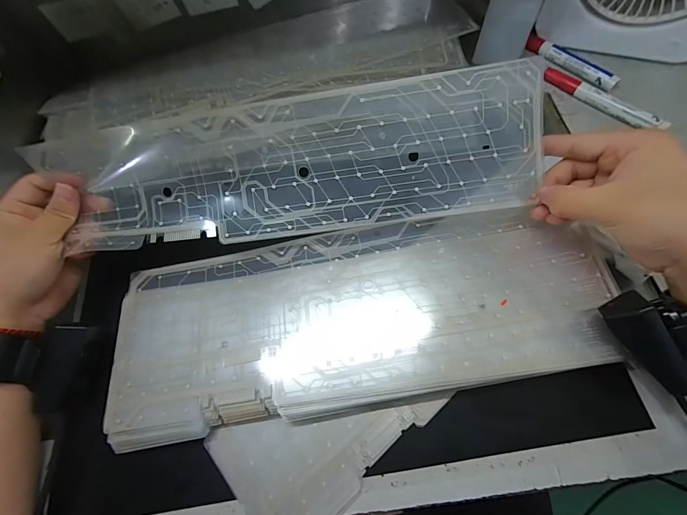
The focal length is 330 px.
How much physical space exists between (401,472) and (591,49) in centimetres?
52.5

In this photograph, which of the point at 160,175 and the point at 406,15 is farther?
the point at 406,15

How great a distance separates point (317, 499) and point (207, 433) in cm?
10.0

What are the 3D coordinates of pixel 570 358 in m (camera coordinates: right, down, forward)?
(0.171, 0.077, 0.247)

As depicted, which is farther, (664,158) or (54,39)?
(54,39)

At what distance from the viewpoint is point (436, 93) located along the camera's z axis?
0.848 ft

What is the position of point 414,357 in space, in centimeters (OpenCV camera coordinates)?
(5.5, 7.8, 25.5)

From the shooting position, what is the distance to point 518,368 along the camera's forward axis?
24.9cm

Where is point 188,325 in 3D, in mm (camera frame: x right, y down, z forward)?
(-139, 61, 292)

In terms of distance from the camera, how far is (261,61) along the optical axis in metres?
0.362

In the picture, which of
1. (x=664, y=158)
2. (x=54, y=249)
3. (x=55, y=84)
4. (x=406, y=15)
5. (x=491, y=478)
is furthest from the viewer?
(x=55, y=84)

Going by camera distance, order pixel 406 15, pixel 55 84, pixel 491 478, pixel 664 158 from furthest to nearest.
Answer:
pixel 55 84 > pixel 406 15 > pixel 491 478 > pixel 664 158

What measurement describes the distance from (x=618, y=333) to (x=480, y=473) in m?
0.144

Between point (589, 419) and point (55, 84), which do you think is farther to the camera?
point (55, 84)

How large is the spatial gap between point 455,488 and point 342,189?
24.9 centimetres

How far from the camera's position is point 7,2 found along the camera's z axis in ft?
1.165

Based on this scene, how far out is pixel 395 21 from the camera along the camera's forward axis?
1.199 feet

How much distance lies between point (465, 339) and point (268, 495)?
19.4cm

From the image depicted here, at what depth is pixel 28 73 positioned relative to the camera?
0.374 meters

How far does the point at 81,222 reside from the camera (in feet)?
0.992

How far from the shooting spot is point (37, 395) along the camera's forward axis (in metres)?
0.262

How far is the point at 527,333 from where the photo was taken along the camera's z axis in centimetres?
25.8

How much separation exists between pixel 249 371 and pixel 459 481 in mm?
182
